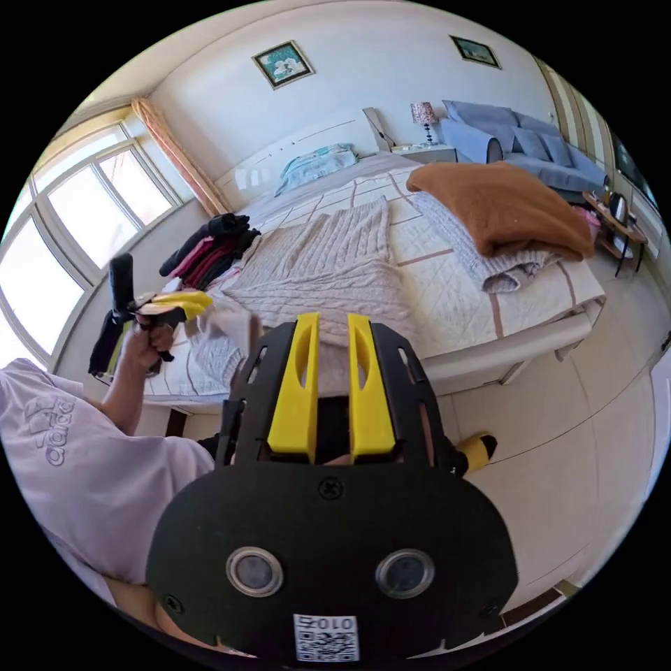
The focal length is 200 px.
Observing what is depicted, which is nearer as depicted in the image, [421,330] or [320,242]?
[421,330]

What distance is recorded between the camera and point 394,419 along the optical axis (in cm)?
6.7

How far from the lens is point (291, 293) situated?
0.41 m

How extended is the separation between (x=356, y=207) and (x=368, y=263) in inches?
17.09

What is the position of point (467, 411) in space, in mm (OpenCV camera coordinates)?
(549, 288, 681)

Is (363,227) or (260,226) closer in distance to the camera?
(363,227)

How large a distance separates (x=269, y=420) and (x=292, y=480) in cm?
2.5

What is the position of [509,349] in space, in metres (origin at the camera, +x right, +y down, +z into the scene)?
(0.331, 0.014, 0.287)

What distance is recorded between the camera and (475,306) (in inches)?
10.50

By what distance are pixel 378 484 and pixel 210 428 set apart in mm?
1589

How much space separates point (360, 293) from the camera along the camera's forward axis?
32.6 cm

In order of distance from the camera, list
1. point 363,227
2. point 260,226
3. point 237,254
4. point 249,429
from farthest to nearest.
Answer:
1. point 260,226
2. point 237,254
3. point 363,227
4. point 249,429

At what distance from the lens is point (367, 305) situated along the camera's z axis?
0.32m

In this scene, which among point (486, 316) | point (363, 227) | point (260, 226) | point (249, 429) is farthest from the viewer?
point (260, 226)

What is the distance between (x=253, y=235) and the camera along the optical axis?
780 mm

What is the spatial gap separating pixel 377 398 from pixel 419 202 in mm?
512

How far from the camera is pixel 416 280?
323mm

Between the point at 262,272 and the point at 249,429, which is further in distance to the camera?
the point at 262,272

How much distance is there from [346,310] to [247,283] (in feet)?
1.30

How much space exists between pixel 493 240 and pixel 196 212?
9.037ft

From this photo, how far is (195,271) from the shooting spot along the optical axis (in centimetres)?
67.2

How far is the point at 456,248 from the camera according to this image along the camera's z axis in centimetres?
28.2

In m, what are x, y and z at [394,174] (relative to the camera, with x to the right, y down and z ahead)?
(0.301, -0.857, 0.758)
